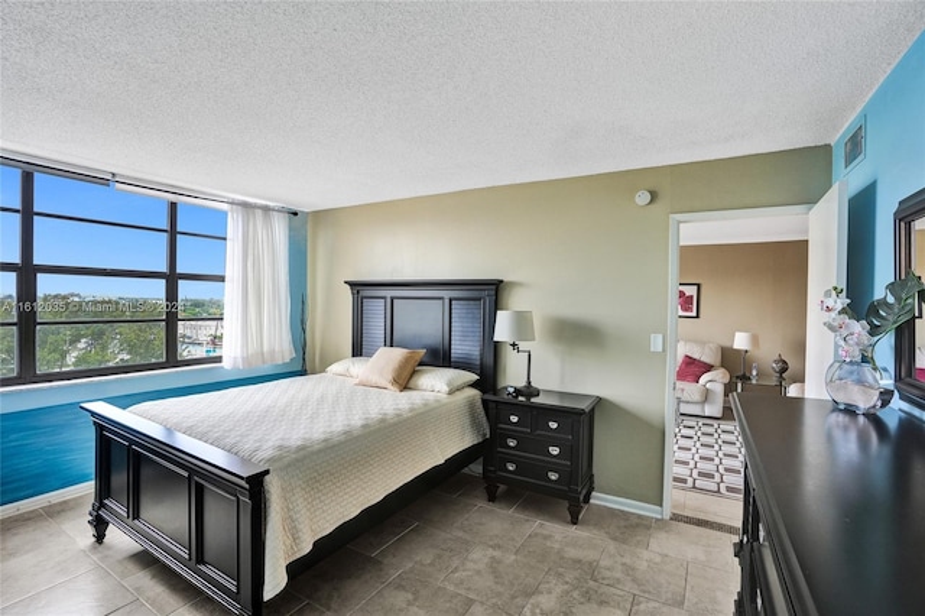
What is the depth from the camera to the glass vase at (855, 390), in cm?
149.7
